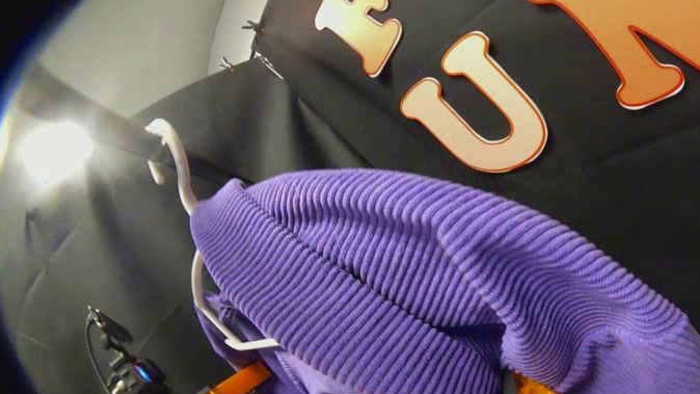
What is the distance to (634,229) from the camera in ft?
1.629

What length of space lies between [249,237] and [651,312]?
158 millimetres

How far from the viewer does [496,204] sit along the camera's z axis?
98mm

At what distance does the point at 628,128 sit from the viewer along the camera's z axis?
16.06 inches

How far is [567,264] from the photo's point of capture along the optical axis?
0.085 meters

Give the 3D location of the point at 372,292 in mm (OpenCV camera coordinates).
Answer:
(7, 39, 118)

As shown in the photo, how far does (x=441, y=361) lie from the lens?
0.101 metres

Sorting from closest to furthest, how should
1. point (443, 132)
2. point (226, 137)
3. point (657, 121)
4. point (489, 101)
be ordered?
point (657, 121) < point (489, 101) < point (443, 132) < point (226, 137)

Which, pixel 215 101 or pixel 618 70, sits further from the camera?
pixel 215 101

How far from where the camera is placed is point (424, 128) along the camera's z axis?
0.799 m

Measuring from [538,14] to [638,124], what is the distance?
11.02 inches

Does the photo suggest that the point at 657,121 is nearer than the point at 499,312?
No

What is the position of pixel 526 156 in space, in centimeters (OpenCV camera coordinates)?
(35.9, -10.5, 62.0)

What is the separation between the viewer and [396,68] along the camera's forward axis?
0.739 metres

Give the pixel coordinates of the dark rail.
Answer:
[110, 132]

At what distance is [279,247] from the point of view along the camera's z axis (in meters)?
0.132

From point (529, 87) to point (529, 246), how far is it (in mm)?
564

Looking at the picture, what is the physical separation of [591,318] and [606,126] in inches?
21.22
